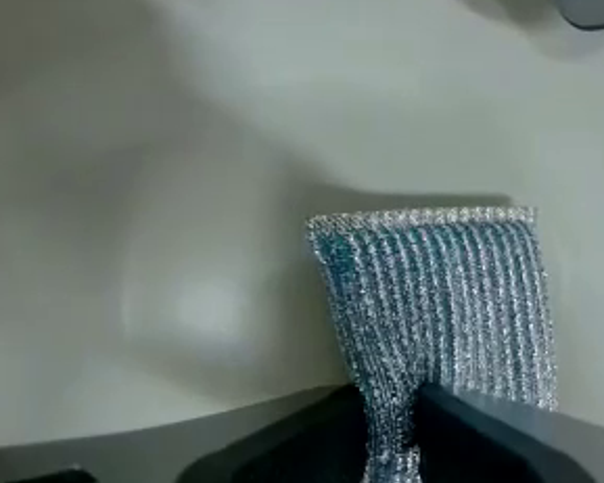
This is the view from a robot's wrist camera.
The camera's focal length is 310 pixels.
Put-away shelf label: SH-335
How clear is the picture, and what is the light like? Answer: The picture is a little soft, with dim, uneven light, a bright glare spot and blurry shadows on the pale surface.
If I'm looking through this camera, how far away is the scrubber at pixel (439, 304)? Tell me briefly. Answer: Around 9.6 centimetres.
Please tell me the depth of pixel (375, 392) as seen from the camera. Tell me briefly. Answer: Roughly 10.2 centimetres from the viewpoint.
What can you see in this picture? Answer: A shiny blue and silver scrubber held in black gripper fingers, a pale smooth surface, and part of a dark grey object in the top right corner.
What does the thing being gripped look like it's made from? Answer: It looks like a ribbed fabric woven with shiny metallic-looking thread.
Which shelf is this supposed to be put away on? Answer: It should go on shelf SH-335.
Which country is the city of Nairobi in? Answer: Kenya
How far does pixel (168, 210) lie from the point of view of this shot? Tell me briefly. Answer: I'd estimate 10.8 centimetres.
